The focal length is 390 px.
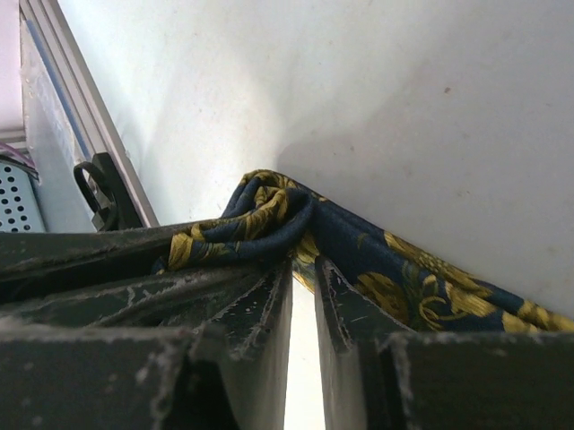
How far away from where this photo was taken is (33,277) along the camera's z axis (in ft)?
0.276

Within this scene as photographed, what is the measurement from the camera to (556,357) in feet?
0.102

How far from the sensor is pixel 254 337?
74mm

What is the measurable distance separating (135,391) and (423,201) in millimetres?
101

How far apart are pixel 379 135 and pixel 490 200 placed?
3.9cm

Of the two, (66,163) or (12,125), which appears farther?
(12,125)

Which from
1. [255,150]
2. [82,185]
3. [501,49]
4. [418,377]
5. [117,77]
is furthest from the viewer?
[82,185]

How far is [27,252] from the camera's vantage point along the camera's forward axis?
0.286 feet

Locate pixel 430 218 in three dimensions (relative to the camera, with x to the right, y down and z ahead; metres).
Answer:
(0.043, 0.001, 0.115)

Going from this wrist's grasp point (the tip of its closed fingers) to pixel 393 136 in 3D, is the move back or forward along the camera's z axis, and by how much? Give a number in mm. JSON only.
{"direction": "back", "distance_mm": 32}

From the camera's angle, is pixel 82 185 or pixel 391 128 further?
pixel 82 185

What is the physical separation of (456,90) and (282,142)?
0.074 metres

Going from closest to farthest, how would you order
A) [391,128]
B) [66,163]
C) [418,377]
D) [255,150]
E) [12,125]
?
[418,377] < [391,128] < [255,150] < [66,163] < [12,125]

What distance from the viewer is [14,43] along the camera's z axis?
0.444 metres

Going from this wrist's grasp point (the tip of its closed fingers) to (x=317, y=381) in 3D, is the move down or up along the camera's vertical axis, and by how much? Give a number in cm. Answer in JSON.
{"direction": "down", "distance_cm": 6.1}

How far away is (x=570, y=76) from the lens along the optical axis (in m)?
0.080

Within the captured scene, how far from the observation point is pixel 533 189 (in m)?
0.092

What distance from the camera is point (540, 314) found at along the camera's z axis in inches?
3.66

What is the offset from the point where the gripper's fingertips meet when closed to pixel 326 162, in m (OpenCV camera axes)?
(0.009, -0.037, -0.008)

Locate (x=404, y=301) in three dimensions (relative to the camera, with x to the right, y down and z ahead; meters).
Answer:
(0.035, 0.026, 0.115)

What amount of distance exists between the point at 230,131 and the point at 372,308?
0.120 meters

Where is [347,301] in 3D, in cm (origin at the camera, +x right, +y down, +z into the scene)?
(1.5, 2.1, 9.5)

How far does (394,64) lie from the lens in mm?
111

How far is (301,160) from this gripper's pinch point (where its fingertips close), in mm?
39

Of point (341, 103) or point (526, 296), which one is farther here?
point (341, 103)

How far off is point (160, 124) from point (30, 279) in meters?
0.168
